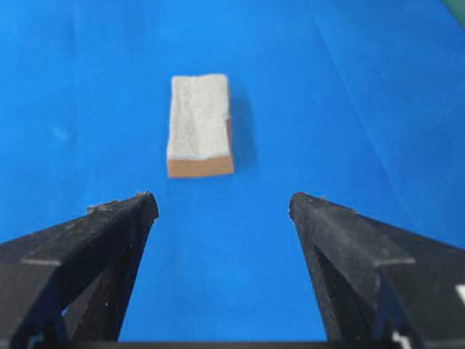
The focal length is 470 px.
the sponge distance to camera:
425 mm
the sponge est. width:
55 mm
